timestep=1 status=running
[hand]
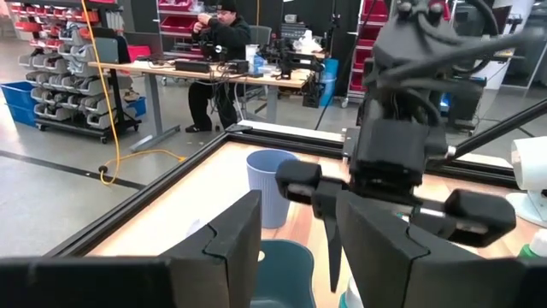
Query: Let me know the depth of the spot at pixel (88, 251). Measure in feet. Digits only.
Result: 1.2
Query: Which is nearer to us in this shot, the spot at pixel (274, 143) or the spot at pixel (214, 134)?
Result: spot at pixel (274, 143)
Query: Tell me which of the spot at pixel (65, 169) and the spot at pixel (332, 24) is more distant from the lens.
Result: spot at pixel (332, 24)
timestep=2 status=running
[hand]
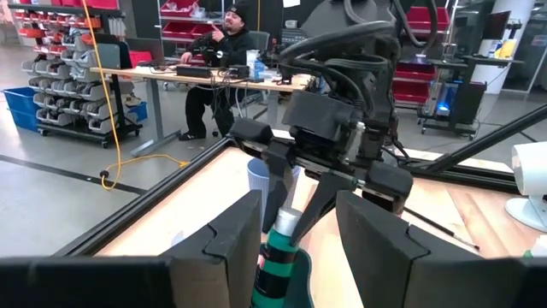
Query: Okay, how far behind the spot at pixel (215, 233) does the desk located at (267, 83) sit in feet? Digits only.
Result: 6.3
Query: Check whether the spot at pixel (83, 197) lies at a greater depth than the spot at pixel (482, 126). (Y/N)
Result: N
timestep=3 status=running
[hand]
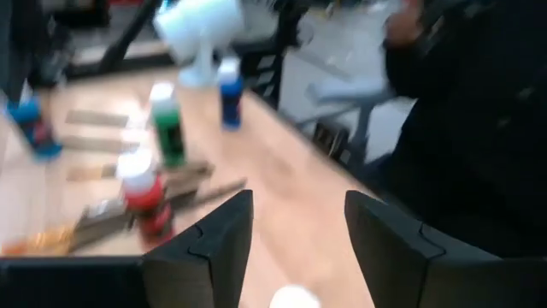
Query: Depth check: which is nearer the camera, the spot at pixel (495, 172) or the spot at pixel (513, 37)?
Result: spot at pixel (513, 37)
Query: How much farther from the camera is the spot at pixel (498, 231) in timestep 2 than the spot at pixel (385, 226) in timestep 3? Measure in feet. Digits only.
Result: 1.3
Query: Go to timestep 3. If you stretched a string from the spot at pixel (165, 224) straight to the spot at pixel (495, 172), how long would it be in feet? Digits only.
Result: 2.0
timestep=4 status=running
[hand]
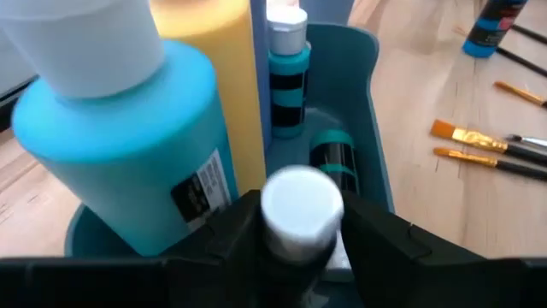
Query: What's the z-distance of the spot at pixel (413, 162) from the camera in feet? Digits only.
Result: 0.7
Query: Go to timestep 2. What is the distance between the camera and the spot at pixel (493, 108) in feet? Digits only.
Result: 12.9
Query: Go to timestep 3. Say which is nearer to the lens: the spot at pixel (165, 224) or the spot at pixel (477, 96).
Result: spot at pixel (165, 224)
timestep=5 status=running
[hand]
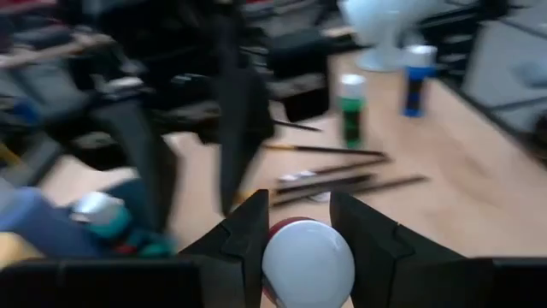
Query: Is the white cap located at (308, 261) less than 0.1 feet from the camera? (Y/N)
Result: N
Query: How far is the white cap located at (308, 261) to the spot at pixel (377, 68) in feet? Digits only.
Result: 1.8
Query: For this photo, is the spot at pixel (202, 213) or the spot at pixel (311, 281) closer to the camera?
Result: spot at pixel (311, 281)
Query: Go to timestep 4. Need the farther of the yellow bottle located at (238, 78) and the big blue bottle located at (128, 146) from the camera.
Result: yellow bottle
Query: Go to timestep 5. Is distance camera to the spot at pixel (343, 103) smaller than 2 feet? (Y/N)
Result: Y
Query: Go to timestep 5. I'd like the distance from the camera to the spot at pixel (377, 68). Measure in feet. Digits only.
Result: 1.8
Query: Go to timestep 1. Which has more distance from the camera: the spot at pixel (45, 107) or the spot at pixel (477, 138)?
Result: spot at pixel (45, 107)
